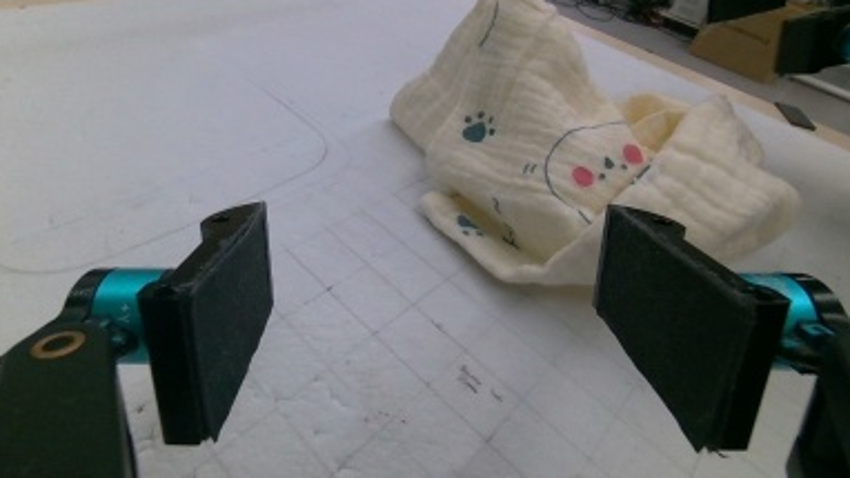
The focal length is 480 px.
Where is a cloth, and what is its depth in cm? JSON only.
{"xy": [541, 152], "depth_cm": 18.5}
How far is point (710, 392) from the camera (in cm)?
6.7
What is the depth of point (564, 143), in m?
0.183
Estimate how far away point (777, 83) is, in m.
2.561
